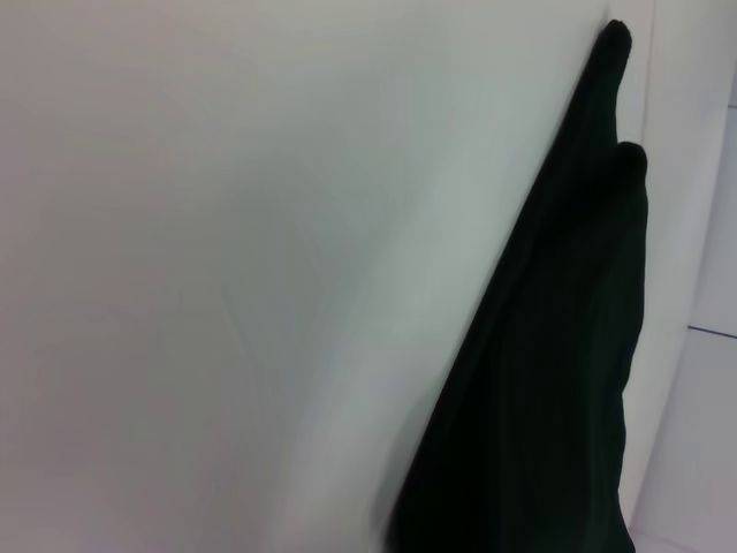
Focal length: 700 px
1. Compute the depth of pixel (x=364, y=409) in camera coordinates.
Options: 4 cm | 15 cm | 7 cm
15 cm
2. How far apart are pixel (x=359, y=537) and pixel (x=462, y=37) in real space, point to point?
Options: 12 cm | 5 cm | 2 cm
12 cm
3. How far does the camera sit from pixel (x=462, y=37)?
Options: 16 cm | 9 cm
16 cm
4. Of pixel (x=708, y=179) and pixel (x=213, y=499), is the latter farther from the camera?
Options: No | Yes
No
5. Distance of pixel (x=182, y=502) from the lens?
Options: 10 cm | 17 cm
10 cm
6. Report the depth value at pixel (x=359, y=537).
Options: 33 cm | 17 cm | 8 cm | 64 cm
17 cm
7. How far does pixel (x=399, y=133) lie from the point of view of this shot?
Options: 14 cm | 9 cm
14 cm
